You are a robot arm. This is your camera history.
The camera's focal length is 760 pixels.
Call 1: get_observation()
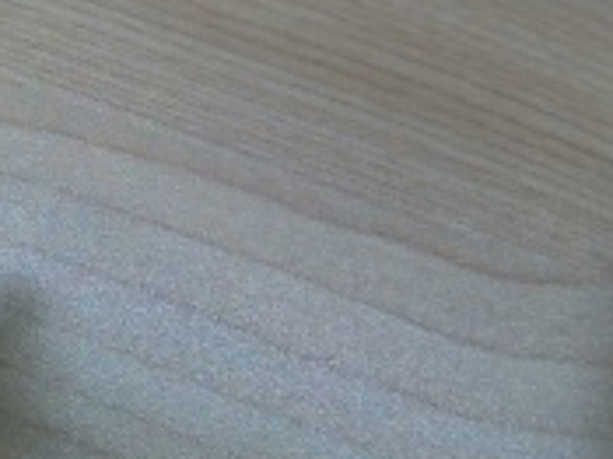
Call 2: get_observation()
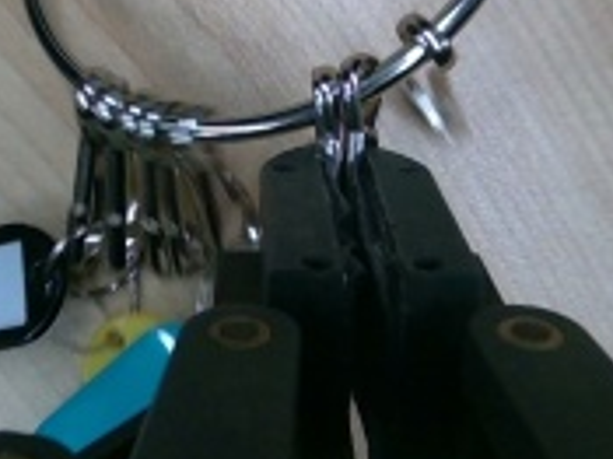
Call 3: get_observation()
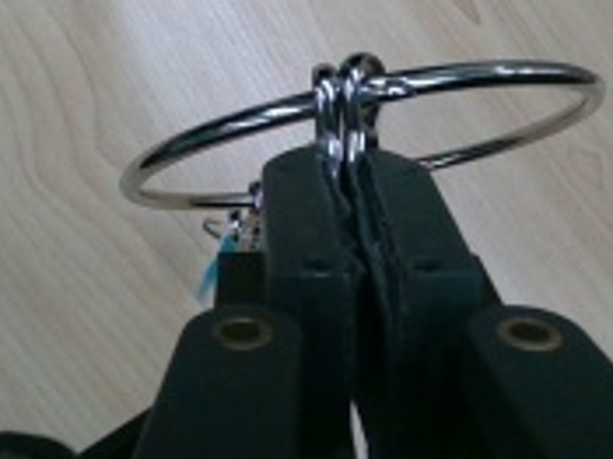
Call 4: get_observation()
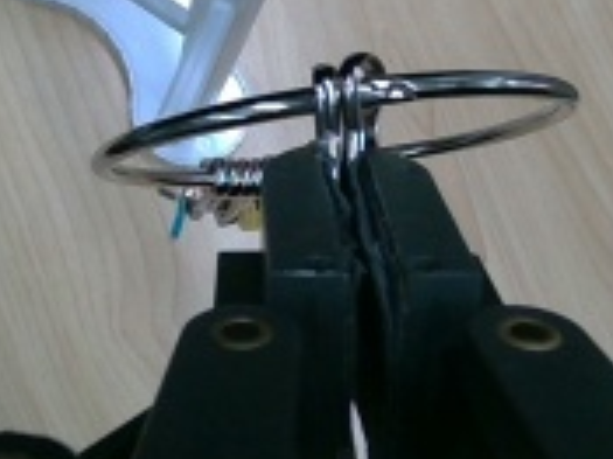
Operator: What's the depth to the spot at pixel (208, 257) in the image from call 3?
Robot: Approximately 29cm.
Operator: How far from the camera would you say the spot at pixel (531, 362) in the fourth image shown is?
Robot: 7cm, roughly.
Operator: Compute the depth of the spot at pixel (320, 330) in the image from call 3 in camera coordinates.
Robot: The camera is 8cm from the spot at pixel (320, 330) in the image from call 3.
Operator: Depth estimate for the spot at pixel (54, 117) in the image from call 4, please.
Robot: About 36cm from the camera.
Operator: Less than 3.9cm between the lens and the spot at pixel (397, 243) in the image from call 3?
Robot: no
